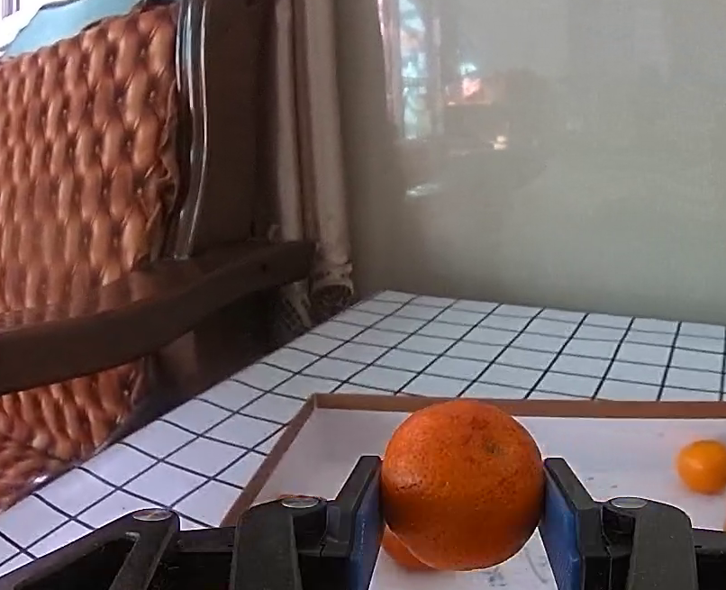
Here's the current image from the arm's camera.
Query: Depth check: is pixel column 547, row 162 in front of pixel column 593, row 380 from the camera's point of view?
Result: No.
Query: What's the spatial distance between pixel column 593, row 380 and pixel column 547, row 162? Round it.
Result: Roughly 28 centimeters.
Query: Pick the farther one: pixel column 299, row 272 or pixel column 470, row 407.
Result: Pixel column 299, row 272.
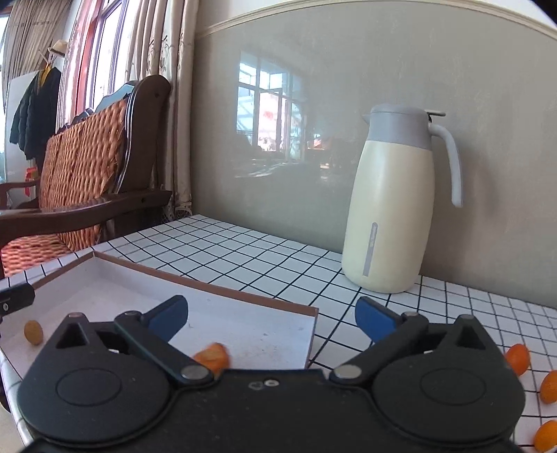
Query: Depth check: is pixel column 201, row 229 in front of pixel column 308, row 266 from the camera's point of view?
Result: No.
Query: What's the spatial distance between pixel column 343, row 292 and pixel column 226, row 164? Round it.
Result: Roughly 46 centimeters.
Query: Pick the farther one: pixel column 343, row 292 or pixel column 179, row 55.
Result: Pixel column 179, row 55.
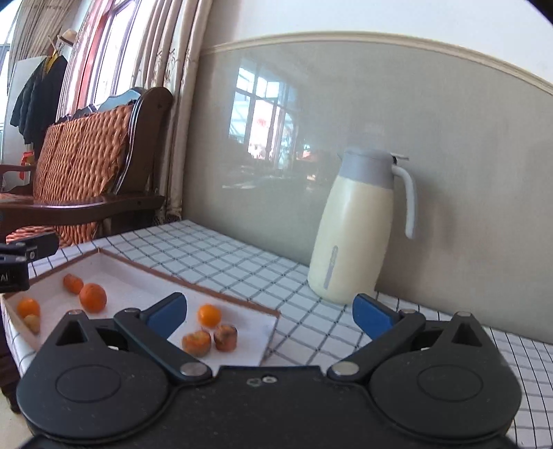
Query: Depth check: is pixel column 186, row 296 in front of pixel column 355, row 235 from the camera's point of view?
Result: Yes.
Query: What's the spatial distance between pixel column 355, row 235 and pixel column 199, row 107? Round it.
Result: Roughly 63 centimeters.
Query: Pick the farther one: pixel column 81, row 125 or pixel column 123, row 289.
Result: Pixel column 81, row 125.
